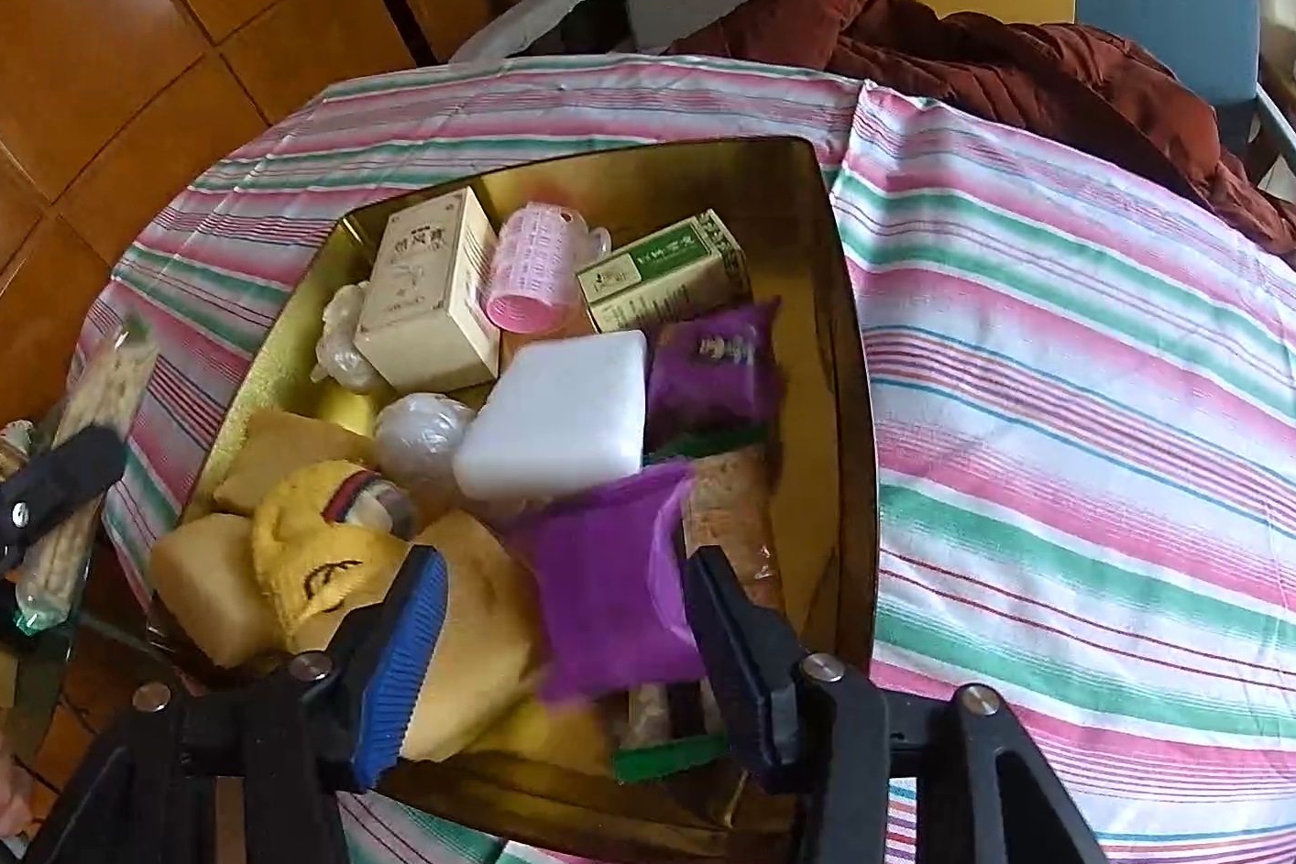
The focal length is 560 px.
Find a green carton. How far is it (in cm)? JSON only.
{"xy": [659, 272], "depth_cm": 23.1}
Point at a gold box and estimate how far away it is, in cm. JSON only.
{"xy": [852, 354], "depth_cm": 16.5}
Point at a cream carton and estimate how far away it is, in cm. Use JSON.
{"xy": [431, 289], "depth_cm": 24.2}
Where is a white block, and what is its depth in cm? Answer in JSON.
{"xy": [554, 413], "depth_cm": 18.6}
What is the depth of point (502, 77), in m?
0.483
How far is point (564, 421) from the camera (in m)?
0.181
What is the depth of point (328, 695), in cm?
7.1
